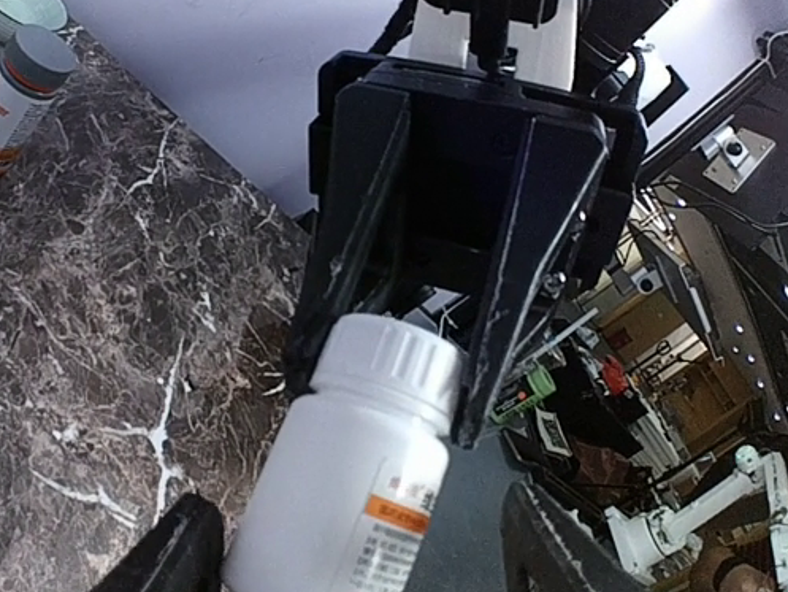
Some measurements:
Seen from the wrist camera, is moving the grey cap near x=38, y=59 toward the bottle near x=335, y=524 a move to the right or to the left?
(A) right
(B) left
A
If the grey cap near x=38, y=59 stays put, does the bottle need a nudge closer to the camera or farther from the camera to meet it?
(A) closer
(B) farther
B
